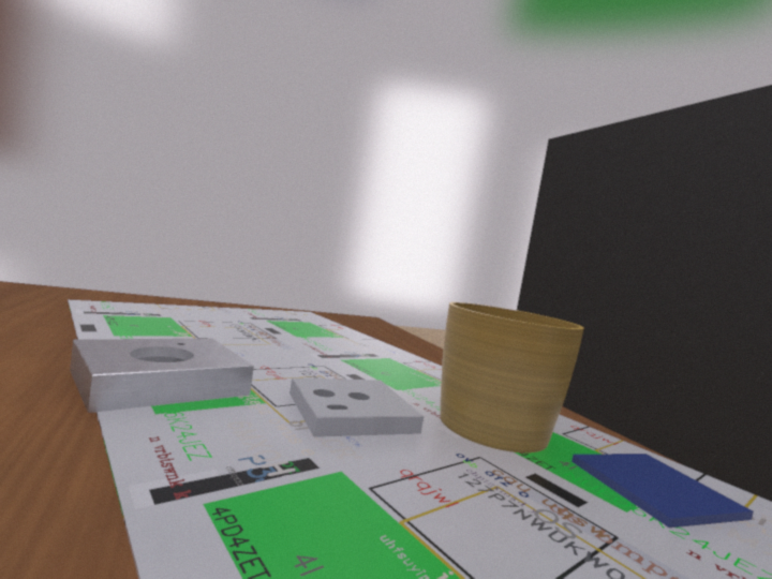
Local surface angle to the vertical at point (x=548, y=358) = 3°
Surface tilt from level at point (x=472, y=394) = 83°
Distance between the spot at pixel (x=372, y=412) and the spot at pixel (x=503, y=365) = 7.9 centimeters
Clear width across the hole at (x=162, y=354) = 3.5 centimeters
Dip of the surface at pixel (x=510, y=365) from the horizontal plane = 86°
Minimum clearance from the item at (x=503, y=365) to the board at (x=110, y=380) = 12.1 centimeters
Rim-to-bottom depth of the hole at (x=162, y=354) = 0.7 centimeters
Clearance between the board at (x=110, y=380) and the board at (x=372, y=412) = 2.6 centimeters
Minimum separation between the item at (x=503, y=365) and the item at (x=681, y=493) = 1.6 centimeters
